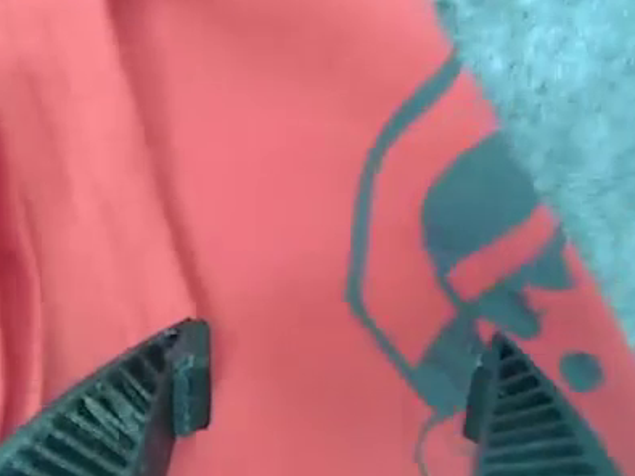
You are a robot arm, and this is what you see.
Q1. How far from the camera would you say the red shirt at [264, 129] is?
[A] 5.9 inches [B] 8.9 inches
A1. [A]

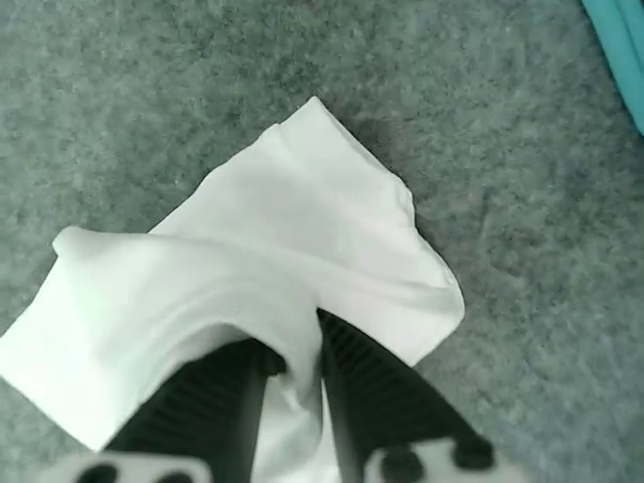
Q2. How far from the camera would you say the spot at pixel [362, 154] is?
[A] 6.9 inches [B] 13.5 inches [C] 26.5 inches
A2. [A]

